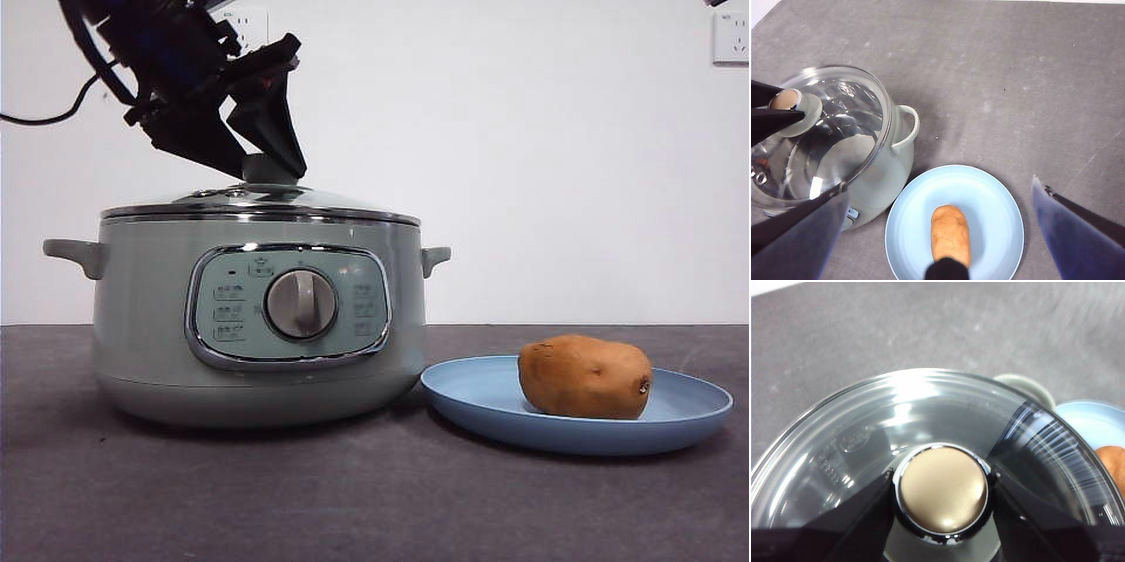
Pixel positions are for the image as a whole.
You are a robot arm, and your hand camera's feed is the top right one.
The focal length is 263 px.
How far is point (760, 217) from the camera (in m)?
0.463
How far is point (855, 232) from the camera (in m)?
0.426
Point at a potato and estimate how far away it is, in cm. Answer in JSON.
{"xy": [949, 232], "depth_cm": 34.4}
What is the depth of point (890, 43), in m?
0.662
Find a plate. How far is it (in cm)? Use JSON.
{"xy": [984, 199], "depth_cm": 41.5}
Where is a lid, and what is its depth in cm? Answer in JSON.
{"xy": [827, 141], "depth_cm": 49.2}
